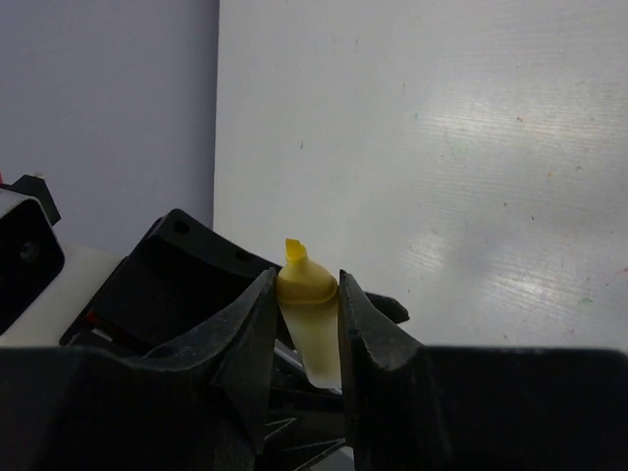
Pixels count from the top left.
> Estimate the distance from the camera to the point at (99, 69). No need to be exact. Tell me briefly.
Approximately 56 centimeters.
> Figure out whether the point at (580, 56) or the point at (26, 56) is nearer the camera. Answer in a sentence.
The point at (580, 56) is nearer.
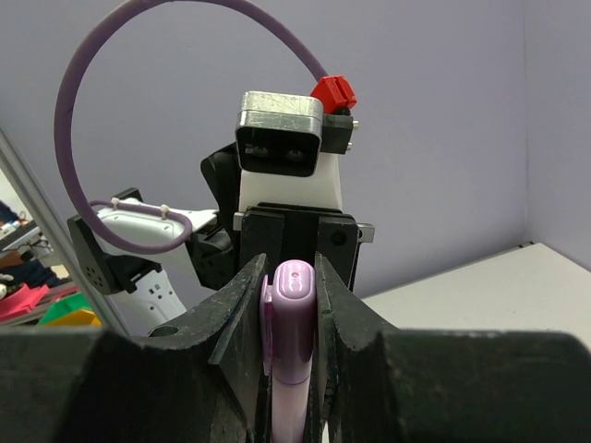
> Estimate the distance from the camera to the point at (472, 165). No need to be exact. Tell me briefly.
Approximately 83 centimeters.
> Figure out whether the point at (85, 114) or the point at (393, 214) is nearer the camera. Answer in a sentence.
The point at (85, 114) is nearer.
